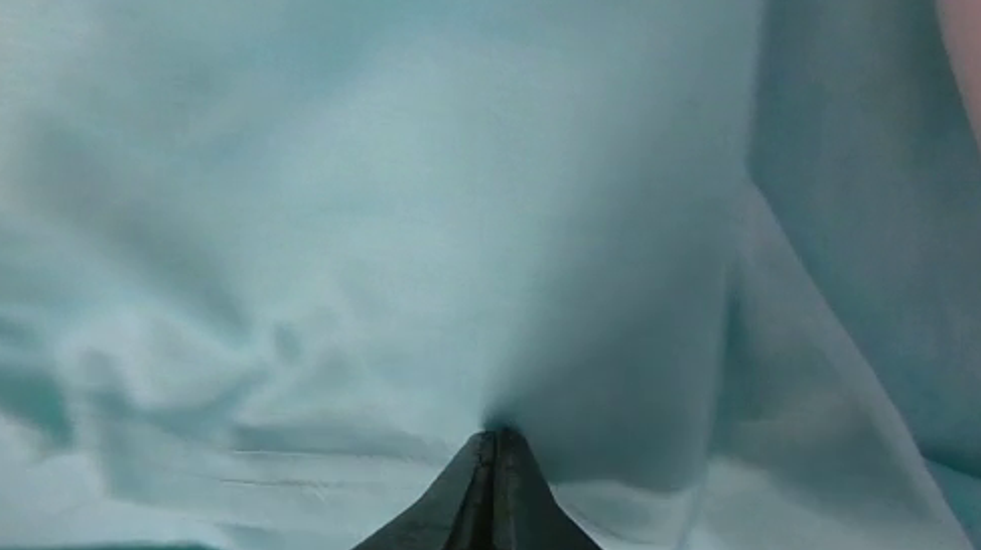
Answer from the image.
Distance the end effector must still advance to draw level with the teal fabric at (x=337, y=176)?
About 1.9 cm.
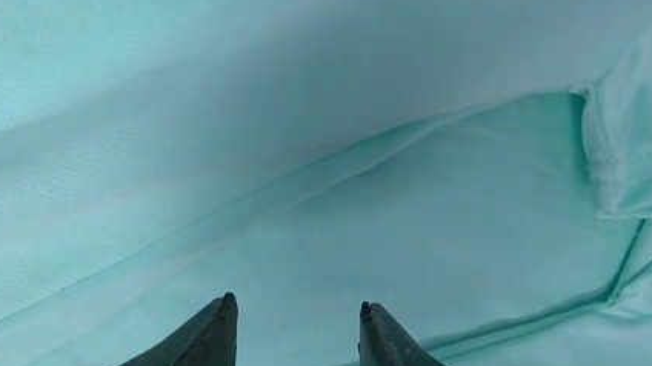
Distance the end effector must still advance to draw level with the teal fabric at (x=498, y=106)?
About 7.1 cm.
